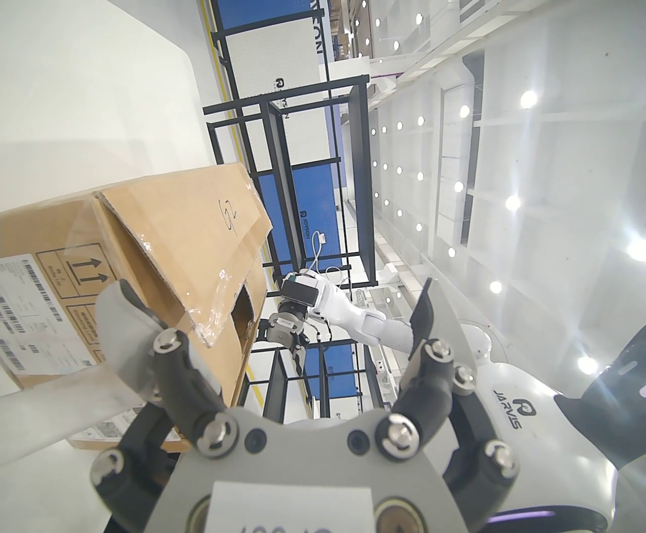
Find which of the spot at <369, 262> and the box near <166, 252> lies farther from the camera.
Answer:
spot at <369, 262>
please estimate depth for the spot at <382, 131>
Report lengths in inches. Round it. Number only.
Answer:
270
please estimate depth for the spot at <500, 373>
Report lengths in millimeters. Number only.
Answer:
448
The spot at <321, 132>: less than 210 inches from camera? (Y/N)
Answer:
Y.
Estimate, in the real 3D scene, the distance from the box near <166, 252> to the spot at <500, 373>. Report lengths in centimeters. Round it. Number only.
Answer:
59
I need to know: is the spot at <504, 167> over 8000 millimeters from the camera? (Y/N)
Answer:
N.
